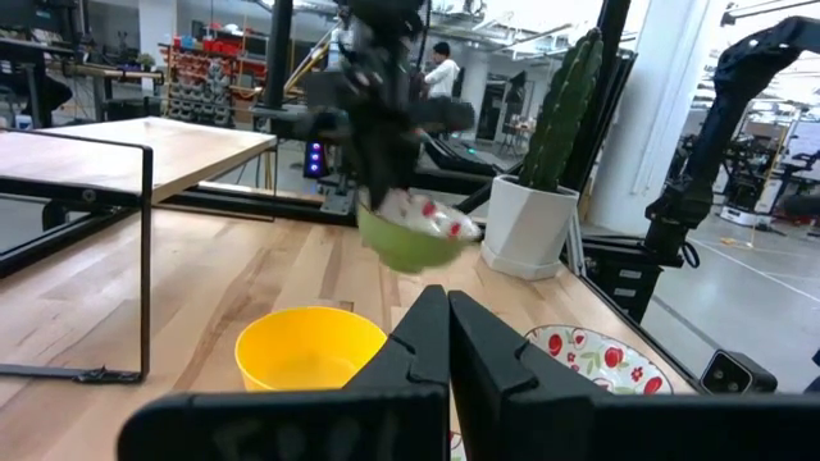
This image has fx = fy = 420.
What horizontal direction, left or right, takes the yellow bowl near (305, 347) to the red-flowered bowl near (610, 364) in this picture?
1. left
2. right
2.
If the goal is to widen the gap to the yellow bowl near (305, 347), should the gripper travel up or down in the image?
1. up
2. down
1.
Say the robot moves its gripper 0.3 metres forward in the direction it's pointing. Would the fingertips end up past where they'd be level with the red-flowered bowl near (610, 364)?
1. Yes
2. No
1.
